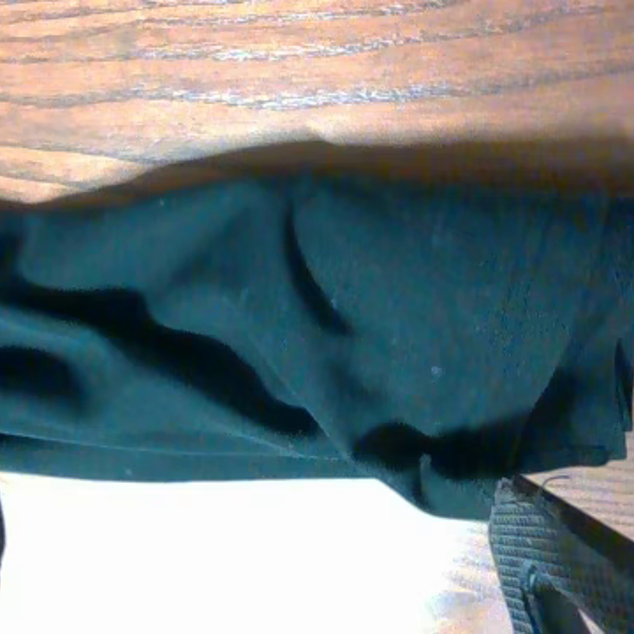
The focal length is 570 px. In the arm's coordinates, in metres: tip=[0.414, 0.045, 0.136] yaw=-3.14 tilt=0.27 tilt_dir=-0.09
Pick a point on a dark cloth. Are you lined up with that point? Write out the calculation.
Dark cloth: at (305, 326)
Going straight down, the gripper lands at: (335, 287)
Offset right in the image ≈ -0.009 m
Offset up in the image ≈ -0.013 m
Image right, in the arm's axes = (cos(yaw), sin(yaw)) = (cos(-3.14), sin(-3.14)) = (-1.000, -0.002)
Image up, in the arm's axes = (-sin(yaw), cos(yaw)) = (0.002, -1.000)
Move = offset right × image right + offset up × image up = -0.009 × (-1.000, -0.002) + (-0.013) × (0.002, -1.000) = (0.009, 0.013) m
New position = tip + move = (0.414, 0.045) + (0.009, 0.013) = (0.423, 0.058) m
Length of the move = √(0.009² + 0.013²) = 0.016 m
Lined up (within 0.02 m)? 0.016 < 0.02, so yes
